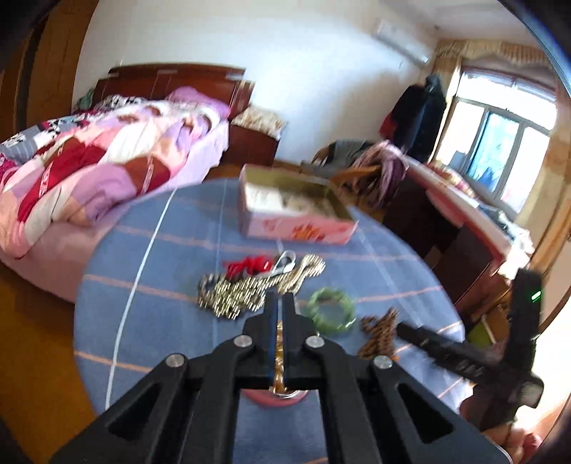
- measured depth of the point at (103, 339) (millimetres): 132
- the point at (341, 113) distance from viewpoint (millimetres): 2118
- depth reading for the point at (148, 329) (millimetres): 163
- depth reading for the point at (177, 87) (millimetres): 1663
- depth at the point at (408, 135) (millimetres): 1710
- the point at (408, 135) to the point at (385, 309) straight line (millimetres): 2179
- the point at (402, 313) camera depth (millimetres): 274
